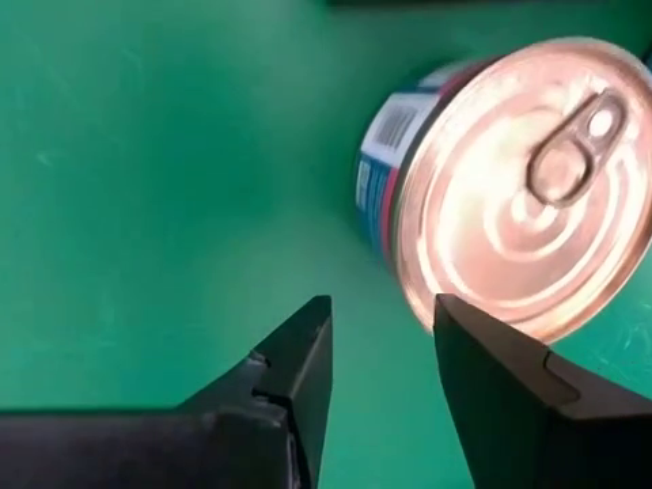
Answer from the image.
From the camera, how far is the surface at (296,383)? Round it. 3 inches
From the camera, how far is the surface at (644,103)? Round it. 5 inches
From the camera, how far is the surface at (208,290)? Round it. 6 inches
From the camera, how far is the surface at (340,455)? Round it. 7 inches
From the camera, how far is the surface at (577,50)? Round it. 4 inches
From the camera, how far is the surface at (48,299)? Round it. 5 inches
